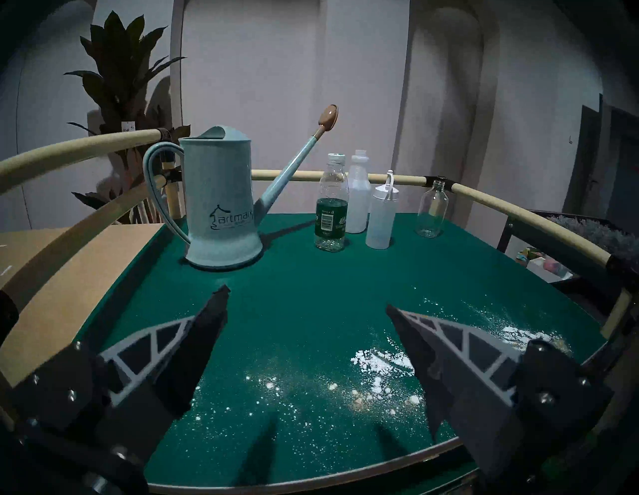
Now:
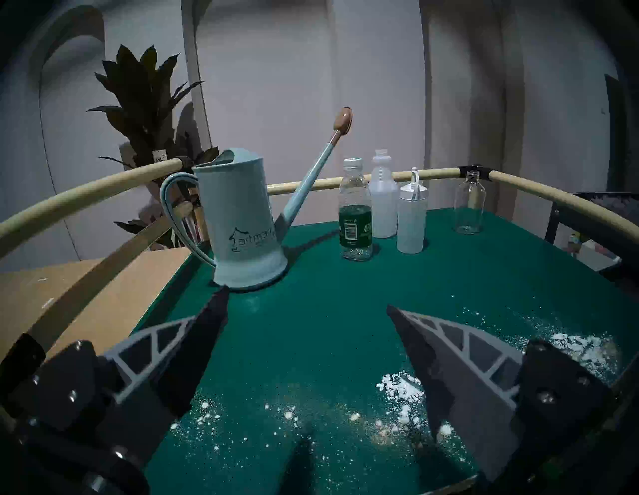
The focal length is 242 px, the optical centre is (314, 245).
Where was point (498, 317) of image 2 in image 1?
[455, 308]
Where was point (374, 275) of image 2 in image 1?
[345, 265]
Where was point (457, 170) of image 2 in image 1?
[424, 179]
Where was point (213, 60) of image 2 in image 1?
[197, 37]
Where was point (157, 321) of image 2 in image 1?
[124, 296]
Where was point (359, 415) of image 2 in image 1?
[336, 385]
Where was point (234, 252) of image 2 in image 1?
[213, 230]
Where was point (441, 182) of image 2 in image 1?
[406, 188]
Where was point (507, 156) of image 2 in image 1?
[466, 173]
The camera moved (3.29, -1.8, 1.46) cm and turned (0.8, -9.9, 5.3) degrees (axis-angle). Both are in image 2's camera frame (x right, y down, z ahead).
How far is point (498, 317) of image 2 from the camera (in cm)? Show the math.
Same point in image 1: (455, 308)
Lens distortion: too large to triangulate
Estimated depth ≈ 29.1 cm
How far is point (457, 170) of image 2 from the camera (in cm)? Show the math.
Same point in image 1: (424, 179)
Lens distortion: too large to triangulate
Estimated depth ≈ 62.0 cm
